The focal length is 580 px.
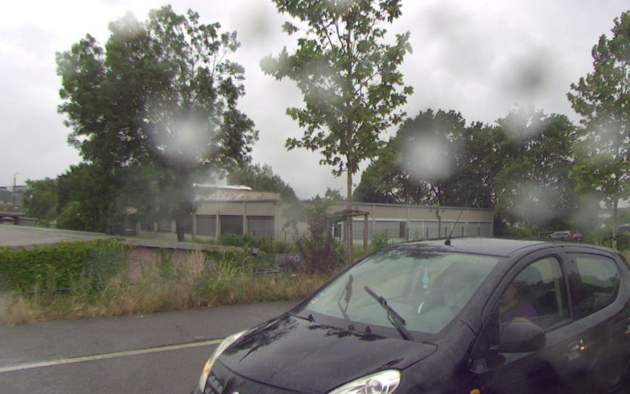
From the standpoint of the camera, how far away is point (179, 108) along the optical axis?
36.0 m

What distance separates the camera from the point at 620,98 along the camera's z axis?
1905cm

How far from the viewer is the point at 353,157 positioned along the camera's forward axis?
13.3 metres

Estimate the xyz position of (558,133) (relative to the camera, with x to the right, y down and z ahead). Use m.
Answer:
(26.50, -6.55, 62.48)

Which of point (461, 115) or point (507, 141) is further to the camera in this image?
point (461, 115)

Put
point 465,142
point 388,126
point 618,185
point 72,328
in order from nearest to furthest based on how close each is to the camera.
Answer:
point 72,328
point 388,126
point 618,185
point 465,142

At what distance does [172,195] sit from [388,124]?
73.8ft

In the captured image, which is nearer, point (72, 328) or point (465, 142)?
point (72, 328)

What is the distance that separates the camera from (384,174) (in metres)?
77.0

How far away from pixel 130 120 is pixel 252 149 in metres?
9.67

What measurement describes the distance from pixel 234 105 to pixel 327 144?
2721 cm

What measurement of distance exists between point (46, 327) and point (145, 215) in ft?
87.1

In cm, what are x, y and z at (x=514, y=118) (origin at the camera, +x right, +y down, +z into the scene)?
(2307, -866, 6647)

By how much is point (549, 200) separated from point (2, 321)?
195 ft

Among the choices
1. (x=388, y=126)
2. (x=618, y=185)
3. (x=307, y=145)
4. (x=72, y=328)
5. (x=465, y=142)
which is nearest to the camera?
(x=72, y=328)

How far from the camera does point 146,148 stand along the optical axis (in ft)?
109

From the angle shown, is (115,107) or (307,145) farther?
(115,107)

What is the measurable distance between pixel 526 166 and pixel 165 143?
41.3 m

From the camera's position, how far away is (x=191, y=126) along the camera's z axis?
3579 cm

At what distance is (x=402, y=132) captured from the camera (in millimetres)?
78315

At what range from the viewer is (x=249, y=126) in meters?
38.7

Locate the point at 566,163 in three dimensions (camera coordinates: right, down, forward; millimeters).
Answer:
(27885, -3596, 63627)

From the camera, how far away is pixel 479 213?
63986 mm
